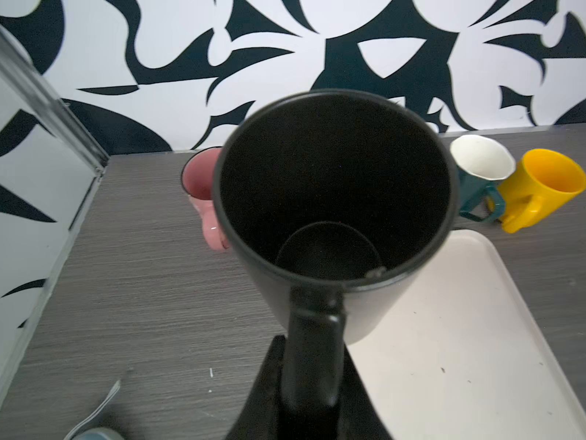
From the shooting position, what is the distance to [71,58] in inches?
15.86

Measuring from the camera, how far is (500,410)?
11.09 inches

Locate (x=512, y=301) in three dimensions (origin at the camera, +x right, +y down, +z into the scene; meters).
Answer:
(0.315, 0.109, 0.339)

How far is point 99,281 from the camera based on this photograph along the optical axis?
0.387 m

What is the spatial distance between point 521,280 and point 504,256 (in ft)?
0.123

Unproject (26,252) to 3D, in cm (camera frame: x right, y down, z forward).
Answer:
(-42.5, 4.7, 41.9)

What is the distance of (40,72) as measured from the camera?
16.47 inches

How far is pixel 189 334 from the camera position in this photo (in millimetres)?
344

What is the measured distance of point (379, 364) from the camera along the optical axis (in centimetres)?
31.2

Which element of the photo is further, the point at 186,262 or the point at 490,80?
the point at 490,80

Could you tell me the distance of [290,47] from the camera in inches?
15.95

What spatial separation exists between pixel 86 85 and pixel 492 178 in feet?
2.222

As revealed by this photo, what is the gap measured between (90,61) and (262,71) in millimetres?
276

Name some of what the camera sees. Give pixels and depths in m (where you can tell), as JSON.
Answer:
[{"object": "pink mug", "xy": [200, 179], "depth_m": 0.356}, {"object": "black mug", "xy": [333, 182]}]

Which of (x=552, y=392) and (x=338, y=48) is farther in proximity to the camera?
(x=338, y=48)

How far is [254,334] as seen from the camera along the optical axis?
1.112 ft

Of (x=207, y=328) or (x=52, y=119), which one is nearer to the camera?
(x=207, y=328)

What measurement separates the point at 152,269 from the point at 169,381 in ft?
0.495
